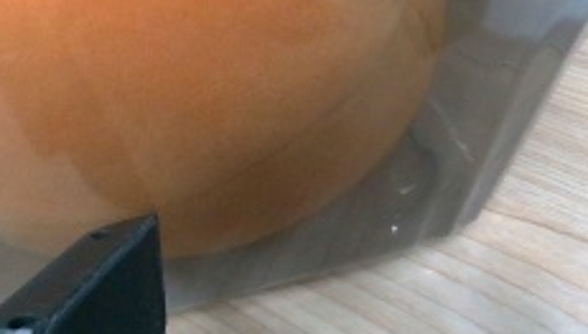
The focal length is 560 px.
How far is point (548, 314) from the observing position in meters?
0.135

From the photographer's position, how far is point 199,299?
14.4cm

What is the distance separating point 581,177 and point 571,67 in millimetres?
50

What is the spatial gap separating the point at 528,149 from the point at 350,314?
8.0 centimetres

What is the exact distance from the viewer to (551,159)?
0.167m

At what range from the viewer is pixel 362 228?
15.5 centimetres

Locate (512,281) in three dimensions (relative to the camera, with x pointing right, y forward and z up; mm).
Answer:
(58, 141, -30)

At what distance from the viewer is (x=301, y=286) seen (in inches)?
5.70

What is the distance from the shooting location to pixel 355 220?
15.6 centimetres

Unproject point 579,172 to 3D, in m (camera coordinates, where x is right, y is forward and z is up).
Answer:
(0.087, 0.164, -0.001)

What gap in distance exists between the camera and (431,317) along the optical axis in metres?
0.137

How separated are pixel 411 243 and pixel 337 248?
0.021 metres

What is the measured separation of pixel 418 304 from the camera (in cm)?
13.9

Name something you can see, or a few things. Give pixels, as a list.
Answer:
- orange toy (169, 57)

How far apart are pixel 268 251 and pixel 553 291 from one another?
77 millimetres
